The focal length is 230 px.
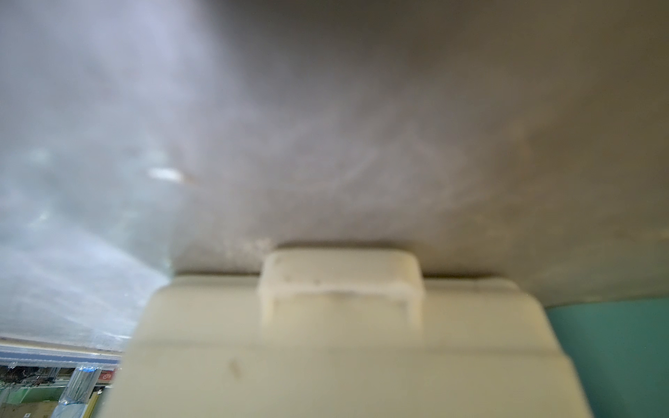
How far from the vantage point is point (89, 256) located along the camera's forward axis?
67 millimetres

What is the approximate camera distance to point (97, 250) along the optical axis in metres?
0.064
